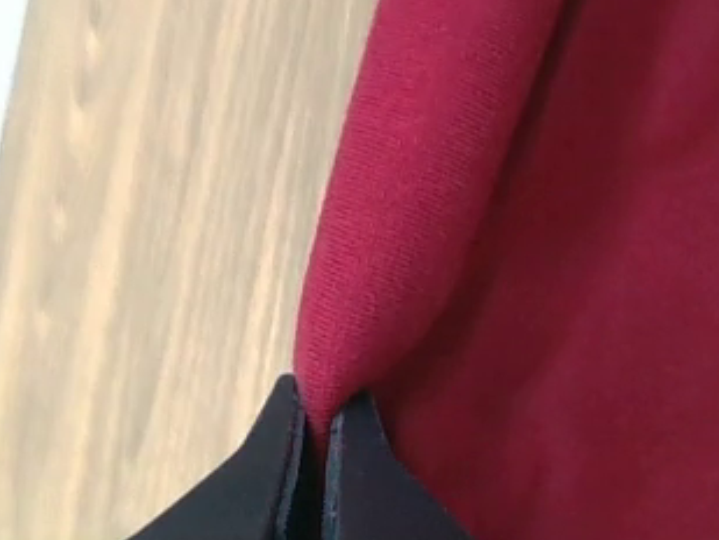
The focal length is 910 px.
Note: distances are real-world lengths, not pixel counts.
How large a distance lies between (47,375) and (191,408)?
0.301 feet

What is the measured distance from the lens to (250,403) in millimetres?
331

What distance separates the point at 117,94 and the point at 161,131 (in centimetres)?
3.5

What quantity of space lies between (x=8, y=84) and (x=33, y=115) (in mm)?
30

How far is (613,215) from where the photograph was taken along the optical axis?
0.177 metres

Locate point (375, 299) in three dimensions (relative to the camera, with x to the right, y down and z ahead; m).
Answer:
(0.002, 0.004, 0.124)

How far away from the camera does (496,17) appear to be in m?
0.132

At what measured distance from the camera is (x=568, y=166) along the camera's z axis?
0.571 feet

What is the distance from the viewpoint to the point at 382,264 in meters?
0.124

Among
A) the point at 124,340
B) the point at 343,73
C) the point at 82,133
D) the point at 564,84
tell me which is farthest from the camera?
the point at 82,133

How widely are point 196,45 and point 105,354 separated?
13.2cm

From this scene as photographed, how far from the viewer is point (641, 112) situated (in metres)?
0.176

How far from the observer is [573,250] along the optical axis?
0.575ft

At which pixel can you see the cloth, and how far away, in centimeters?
(708, 136), 17.6 centimeters

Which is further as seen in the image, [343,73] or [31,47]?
[31,47]

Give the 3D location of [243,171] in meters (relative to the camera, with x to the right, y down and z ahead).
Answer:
(-0.044, -0.037, 0.343)

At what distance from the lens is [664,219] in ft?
0.582

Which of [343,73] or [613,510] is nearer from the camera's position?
[613,510]
